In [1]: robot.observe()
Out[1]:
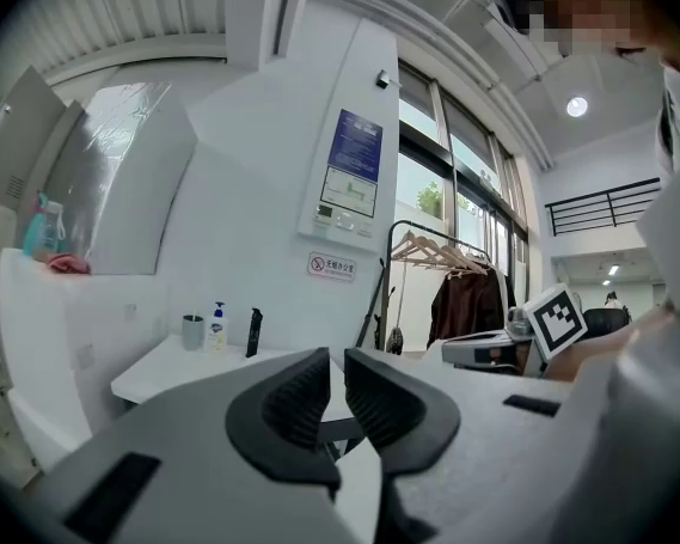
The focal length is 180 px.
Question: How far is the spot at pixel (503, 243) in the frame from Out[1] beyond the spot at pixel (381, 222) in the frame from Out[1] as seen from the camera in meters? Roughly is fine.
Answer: 1.3m

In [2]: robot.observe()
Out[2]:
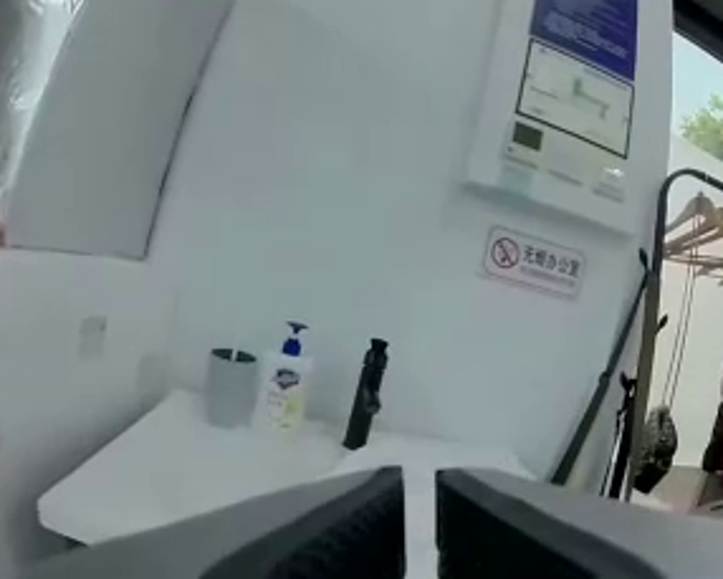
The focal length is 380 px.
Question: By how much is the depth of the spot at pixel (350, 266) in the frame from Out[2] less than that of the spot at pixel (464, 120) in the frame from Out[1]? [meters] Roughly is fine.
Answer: 1.5m

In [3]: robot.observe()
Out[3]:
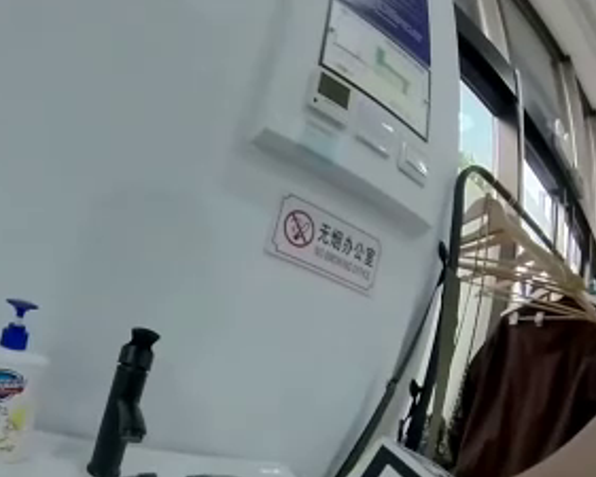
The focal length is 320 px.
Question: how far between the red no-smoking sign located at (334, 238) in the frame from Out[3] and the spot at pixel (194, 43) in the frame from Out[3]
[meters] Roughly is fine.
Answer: 0.4m

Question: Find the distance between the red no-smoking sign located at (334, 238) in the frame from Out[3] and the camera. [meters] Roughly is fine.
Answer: 0.6m

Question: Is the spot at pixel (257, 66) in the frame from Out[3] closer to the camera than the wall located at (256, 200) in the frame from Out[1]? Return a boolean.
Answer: True

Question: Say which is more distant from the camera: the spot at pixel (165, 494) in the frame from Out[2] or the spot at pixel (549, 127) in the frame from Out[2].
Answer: The spot at pixel (549, 127) in the frame from Out[2]

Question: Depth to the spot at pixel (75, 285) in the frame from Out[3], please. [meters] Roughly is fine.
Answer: 0.4m

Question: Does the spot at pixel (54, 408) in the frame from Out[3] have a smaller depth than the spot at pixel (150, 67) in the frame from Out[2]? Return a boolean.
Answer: True

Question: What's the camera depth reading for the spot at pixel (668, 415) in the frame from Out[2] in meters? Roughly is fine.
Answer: 0.7m

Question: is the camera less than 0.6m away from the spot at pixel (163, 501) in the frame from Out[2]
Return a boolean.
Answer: True

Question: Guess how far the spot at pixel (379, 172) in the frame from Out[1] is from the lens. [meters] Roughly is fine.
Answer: 1.0m

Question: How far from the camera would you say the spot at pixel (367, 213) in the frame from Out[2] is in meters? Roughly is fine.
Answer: 0.8m

